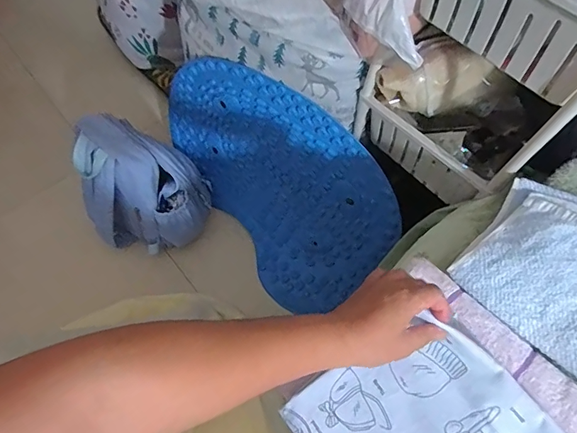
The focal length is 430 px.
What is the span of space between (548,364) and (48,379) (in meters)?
0.464

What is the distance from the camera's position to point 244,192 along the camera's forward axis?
105.5cm

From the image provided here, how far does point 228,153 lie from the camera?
3.311 ft

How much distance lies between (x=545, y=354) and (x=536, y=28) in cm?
34.2

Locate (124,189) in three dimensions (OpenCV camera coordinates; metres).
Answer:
(-0.340, -0.057, 0.895)

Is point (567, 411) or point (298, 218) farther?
point (298, 218)

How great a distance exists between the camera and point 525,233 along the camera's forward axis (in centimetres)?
50.4

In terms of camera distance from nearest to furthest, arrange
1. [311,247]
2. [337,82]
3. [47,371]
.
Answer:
[47,371] < [337,82] < [311,247]

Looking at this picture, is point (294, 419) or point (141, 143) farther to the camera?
point (141, 143)

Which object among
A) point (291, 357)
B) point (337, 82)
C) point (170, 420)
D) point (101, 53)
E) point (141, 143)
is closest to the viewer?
point (170, 420)

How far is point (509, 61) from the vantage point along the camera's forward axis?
50.1 cm

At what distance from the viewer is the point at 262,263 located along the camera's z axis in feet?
3.348

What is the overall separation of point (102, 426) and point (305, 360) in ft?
0.523

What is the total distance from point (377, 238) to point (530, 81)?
0.433 metres

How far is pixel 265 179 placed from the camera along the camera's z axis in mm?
992

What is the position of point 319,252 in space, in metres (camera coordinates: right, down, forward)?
(0.069, 0.080, 0.971)

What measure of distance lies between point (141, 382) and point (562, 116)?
1.595 feet

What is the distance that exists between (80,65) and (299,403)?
4.981 ft

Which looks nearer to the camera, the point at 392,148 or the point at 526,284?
the point at 526,284

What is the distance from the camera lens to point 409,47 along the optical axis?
56.4 cm

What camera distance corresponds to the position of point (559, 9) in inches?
16.55

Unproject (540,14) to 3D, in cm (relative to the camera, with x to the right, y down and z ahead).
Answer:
(25.5, -20.5, 44.0)

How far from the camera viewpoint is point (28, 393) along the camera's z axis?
0.759 ft
